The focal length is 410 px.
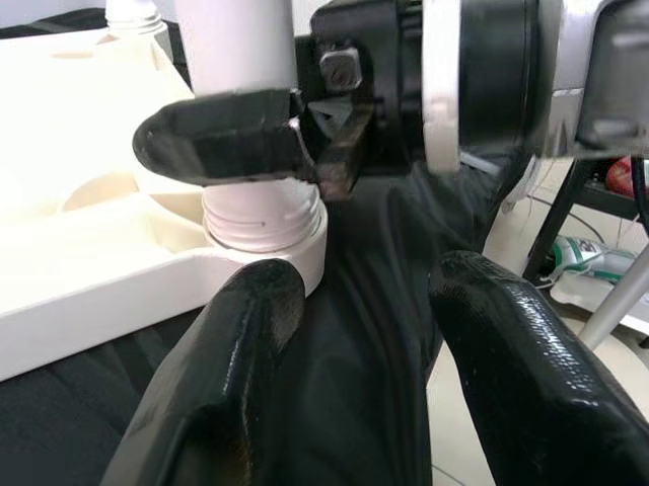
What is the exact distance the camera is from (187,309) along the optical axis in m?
0.162

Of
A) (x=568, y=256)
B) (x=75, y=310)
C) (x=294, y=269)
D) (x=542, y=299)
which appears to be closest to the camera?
(x=542, y=299)

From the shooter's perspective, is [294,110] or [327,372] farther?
[327,372]

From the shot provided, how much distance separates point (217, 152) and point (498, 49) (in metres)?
0.079

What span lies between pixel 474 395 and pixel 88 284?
0.122 meters

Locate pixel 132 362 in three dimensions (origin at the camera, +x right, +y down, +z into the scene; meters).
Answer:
(-0.071, 0.045, 0.147)

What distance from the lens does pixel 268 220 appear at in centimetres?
15.1

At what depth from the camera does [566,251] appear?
93.1 cm

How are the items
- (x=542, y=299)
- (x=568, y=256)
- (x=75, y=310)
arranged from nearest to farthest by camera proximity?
(x=542, y=299)
(x=75, y=310)
(x=568, y=256)

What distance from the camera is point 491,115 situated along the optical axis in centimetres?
11.4

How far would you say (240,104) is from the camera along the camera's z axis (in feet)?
0.366

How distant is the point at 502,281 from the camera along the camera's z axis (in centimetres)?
7.5

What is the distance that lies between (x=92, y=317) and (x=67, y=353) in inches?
0.70

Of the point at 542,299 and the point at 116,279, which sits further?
the point at 116,279

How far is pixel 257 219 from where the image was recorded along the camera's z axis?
149 millimetres

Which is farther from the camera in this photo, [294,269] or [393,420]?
[393,420]

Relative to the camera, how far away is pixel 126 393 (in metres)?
0.139

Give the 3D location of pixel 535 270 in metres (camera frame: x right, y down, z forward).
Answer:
(0.472, 0.074, 0.935)

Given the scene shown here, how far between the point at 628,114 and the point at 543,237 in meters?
0.899

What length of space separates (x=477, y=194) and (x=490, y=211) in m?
0.013

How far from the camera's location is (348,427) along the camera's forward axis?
13.8 centimetres

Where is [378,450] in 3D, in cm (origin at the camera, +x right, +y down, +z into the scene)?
(1.6, 6.9, 13.3)

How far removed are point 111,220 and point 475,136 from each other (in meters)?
0.145
